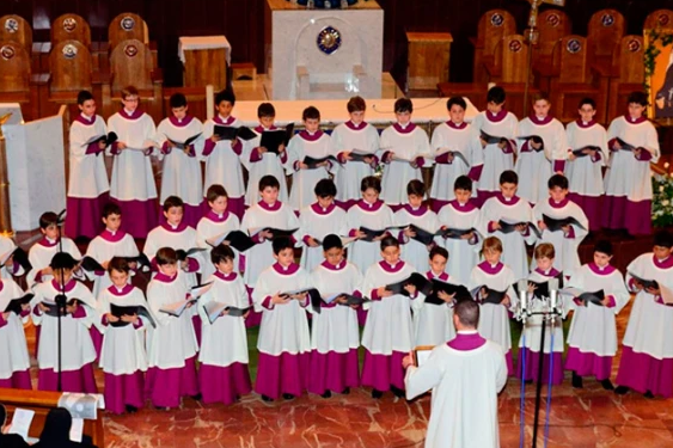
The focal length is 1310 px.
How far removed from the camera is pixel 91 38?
55.7ft

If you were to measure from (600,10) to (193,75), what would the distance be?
548 centimetres

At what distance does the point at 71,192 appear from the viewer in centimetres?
1204

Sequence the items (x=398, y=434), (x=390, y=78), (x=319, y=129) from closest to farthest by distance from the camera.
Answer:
(x=398, y=434) → (x=319, y=129) → (x=390, y=78)

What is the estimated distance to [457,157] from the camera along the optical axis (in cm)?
1232

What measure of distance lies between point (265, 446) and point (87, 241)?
345 cm

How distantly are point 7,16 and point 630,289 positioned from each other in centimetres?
921

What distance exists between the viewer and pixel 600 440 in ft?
32.2

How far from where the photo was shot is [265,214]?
36.0 feet

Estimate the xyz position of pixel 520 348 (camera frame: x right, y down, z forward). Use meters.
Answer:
(1.47, 0.99, 10.47)

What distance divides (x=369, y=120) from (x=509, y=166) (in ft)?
4.64

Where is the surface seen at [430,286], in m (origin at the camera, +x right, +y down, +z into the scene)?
(0.70, 0.46, 9.79)

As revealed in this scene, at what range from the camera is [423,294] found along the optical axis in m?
10.1

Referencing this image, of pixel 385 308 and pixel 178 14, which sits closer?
pixel 385 308

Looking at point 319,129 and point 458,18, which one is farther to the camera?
point 458,18

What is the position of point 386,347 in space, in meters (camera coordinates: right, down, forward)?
(0.39, 0.96, 10.27)

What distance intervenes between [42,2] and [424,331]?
8.62m

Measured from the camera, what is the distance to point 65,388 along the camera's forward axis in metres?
9.97

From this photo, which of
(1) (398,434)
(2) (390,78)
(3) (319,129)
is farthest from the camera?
(2) (390,78)

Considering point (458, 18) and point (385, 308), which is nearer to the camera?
point (385, 308)

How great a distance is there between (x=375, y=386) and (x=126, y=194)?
3.26m

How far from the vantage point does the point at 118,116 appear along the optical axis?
12.1m

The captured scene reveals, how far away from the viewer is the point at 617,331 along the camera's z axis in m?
11.9
